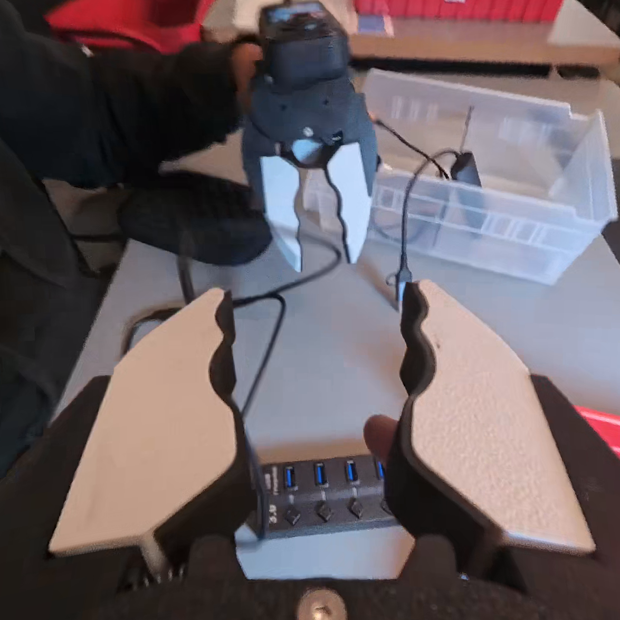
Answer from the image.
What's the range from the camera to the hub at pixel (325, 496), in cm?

roughly 29.1 cm

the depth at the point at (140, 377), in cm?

roughly 9.1 cm

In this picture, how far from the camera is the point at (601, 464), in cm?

roughly 7.0 cm

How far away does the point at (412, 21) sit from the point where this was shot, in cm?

roughly 80.5 cm

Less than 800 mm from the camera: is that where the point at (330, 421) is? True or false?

true

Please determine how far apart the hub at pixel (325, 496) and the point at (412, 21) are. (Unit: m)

roughly 0.864 m

